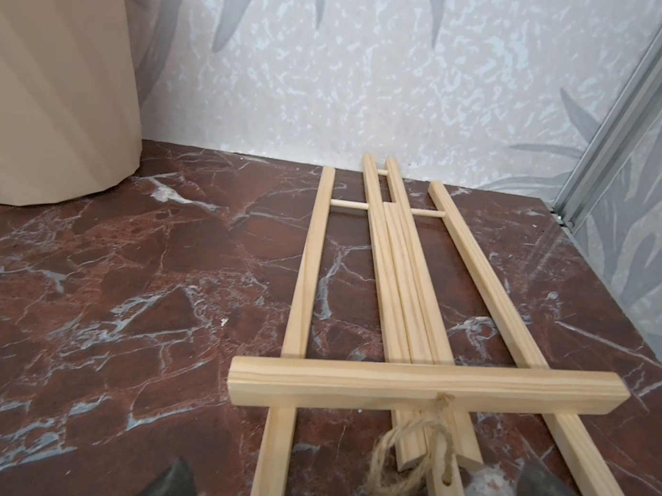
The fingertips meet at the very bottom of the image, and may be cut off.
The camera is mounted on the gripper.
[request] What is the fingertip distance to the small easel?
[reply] 0.08 meters
